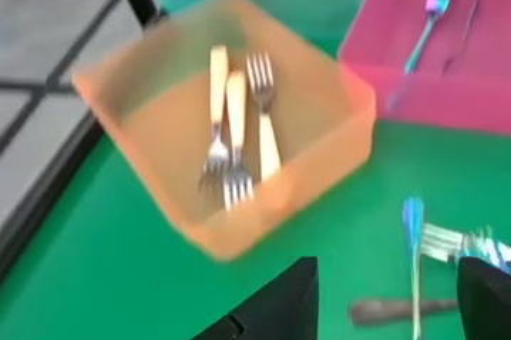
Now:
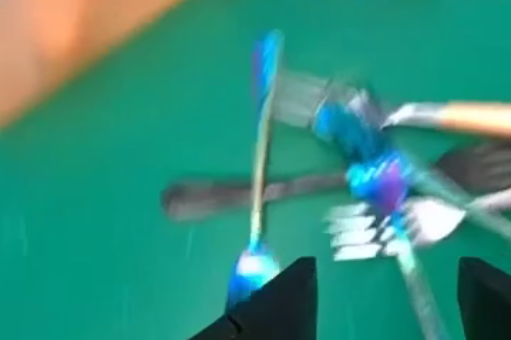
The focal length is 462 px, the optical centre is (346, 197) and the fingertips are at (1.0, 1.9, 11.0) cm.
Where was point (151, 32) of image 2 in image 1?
[332, 194]
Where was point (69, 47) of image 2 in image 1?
[282, 209]
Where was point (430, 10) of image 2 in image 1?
out of view
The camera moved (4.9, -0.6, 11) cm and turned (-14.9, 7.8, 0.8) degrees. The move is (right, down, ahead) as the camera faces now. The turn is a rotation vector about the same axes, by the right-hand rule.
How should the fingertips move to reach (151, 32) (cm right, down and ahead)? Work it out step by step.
Match in image 1: (332, 194)
Lens distortion: small
With the camera's turn undone = (332, 194) rotated by (14.9, -7.8, -0.8) degrees = (265, 70)
Parallax in x = 265 − 151 = 114 px
Pixels from centre = 265 − 346 = -81 px
Depth = (focal length × move right − pixels from centre × move ahead) ÷ parallax = (462 × 4.9 − (-81) × 11) ÷ 114 = (2263.8 − (-891)) ÷ 114 = 3154.8 ÷ 114 = 27.7 cm
Right of the camera ≈ -11.7 cm
Down from the camera ≈ -10.0 cm
From the fingertips = (right, down, depth) − fingertips = (-11.7, -10.0, 27.7) − (1.0, 1.9, 11.0) = (-12.7, -11.9, 16.7) cm
Is that point where the fingertips would close? no
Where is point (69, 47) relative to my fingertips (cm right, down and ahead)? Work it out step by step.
Match in image 1: (282, 209)
Lens distortion: small
With the camera's turn undone = (282, 209) rotated by (14.9, -7.8, -0.8) degrees = (212, 87)
Parallax in x = 212 − 69 = 143 px
Pixels from centre = 212 − 346 = -134 px
Depth = (focal length × move right − pixels from centre × move ahead) ÷ parallax = (462 × 4.9 − (-134) × 11) ÷ 143 = (2263.8 − (-1474)) ÷ 143 = 3737.8 ÷ 143 = 26.1 cm
Right of the camera ≈ -15.9 cm
Down from the camera ≈ -8.6 cm
From the fingertips = (right, down, depth) − fingertips = (-15.9, -8.6, 26.1) − (1.0, 1.9, 11.0) = (-16.9, -10.5, 15.1) cm
Is that point where the fingertips would close? no
